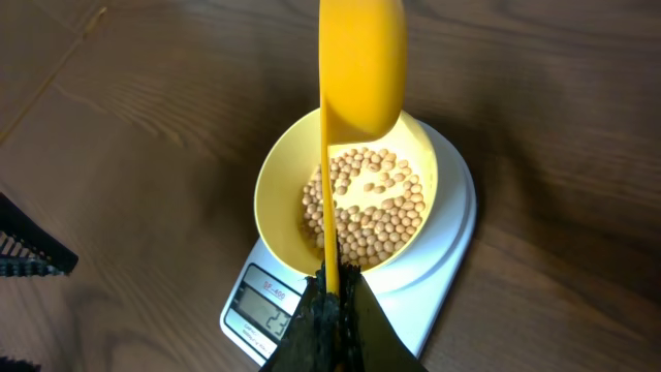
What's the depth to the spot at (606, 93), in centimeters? ~24.2 cm
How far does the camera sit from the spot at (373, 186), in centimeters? ~23.4 cm
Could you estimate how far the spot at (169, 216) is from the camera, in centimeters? ~37.8 cm
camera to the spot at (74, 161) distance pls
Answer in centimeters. ~51.7 cm
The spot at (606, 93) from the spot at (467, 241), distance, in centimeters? ~15.3 cm
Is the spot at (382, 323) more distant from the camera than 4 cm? yes
